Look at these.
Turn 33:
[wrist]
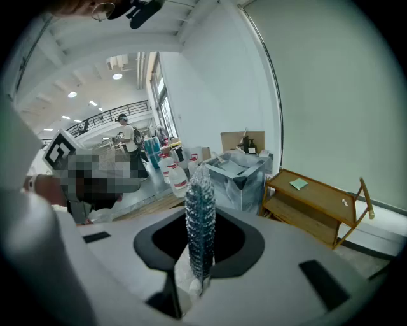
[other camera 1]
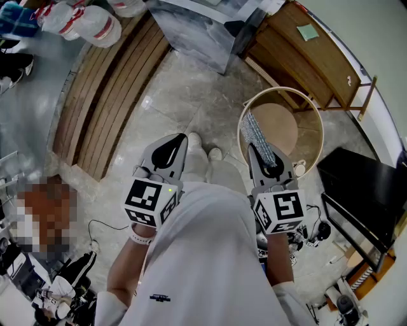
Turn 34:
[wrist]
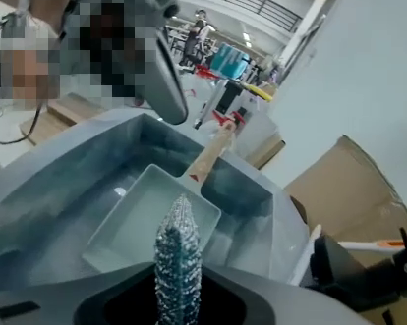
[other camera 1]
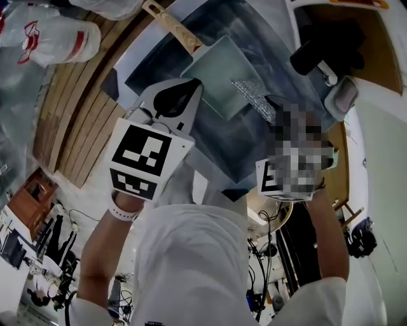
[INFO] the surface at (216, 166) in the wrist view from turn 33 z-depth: 993 mm
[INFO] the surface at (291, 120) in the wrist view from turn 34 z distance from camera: 929 mm
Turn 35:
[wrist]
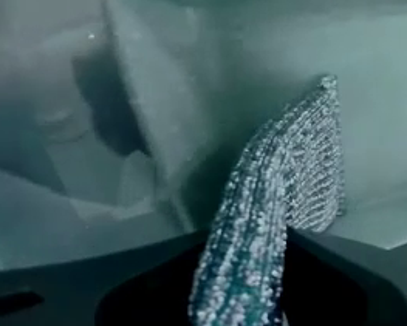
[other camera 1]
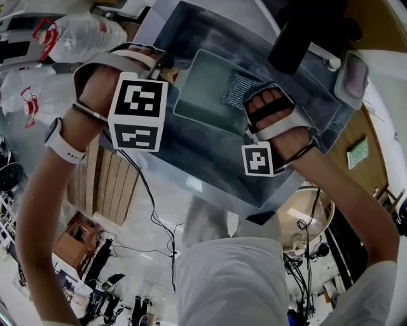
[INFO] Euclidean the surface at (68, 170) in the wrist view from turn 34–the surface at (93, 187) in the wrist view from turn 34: 92 mm
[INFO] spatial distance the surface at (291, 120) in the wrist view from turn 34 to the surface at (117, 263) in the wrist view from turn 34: 1128 mm
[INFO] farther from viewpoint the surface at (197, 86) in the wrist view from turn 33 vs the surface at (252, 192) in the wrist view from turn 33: the surface at (197, 86) in the wrist view from turn 33
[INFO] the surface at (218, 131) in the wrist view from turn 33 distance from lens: 1300 mm
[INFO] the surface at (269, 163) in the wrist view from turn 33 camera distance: 736 mm
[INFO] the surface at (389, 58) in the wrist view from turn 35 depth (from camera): 85 mm
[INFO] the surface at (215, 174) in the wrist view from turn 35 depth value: 130 mm
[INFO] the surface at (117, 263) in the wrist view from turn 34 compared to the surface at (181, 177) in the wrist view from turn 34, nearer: the surface at (117, 263) in the wrist view from turn 34
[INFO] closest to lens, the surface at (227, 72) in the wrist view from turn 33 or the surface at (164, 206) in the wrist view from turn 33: the surface at (227, 72) in the wrist view from turn 33
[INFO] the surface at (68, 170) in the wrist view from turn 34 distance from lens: 170 mm
